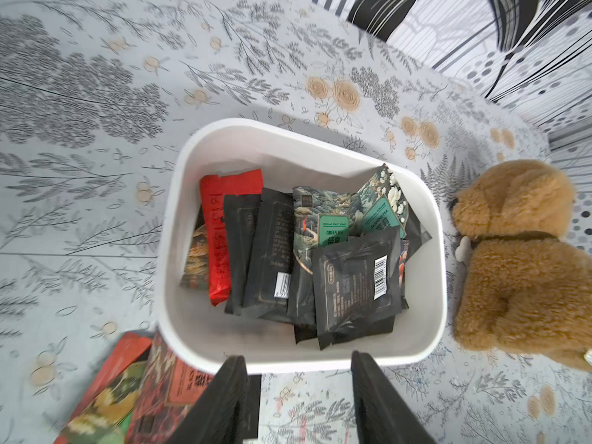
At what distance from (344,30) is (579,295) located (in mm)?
397

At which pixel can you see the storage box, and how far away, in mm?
(282, 141), 205 mm

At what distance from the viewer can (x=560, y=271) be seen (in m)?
0.266

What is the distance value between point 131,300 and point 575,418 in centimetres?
66.3

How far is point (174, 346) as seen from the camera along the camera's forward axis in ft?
0.473

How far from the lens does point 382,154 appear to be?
0.335 m

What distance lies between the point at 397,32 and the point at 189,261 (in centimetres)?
41.0

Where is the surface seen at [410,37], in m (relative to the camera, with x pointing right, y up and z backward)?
(0.170, 0.257, -0.375)

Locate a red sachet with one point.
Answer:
(219, 238)

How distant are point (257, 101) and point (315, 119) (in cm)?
7.1

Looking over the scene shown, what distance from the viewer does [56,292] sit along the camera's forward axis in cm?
17.7

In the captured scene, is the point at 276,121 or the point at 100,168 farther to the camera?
the point at 276,121

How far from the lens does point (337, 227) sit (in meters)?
0.200

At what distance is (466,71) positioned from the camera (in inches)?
16.92

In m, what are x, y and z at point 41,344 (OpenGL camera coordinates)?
(-0.174, -0.078, -0.170)

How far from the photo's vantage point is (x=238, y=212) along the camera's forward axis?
7.12 inches

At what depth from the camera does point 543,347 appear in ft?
0.830

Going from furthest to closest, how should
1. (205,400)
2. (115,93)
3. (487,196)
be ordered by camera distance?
(487,196) > (115,93) > (205,400)
